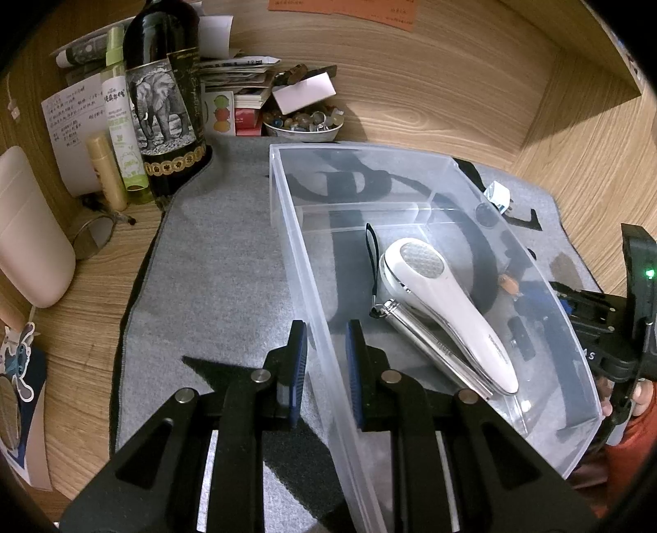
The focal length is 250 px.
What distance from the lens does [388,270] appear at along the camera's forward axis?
0.167 m

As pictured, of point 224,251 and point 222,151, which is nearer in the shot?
point 224,251

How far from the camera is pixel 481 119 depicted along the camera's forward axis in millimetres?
354

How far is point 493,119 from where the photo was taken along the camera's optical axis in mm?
351

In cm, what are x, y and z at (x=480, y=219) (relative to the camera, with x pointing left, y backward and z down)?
(-12.6, -17.9, -3.7)

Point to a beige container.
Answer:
(28, 238)

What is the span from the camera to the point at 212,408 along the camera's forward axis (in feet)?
0.213

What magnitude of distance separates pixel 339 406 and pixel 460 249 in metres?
0.194

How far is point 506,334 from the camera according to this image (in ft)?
0.589

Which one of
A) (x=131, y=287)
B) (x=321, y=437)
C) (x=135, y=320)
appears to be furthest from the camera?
(x=131, y=287)

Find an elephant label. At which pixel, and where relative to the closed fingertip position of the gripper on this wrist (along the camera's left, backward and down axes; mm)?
(164, 107), offset (133, -12, -163)

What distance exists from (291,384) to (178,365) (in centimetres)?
10.5

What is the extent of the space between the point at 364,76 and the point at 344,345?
1.212 ft

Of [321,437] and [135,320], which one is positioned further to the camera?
[135,320]

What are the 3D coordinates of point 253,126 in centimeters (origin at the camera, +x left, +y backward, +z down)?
(8.7, -25.3, -16.1)

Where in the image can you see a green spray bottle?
(123,122)

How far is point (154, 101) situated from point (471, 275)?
32.1cm

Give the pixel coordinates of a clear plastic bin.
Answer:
(295, 238)

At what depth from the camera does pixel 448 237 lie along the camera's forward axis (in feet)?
0.737

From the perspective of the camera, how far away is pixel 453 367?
0.143 m

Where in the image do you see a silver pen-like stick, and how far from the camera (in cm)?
(428, 345), 15.2 cm

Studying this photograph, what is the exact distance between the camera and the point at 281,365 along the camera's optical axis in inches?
3.36
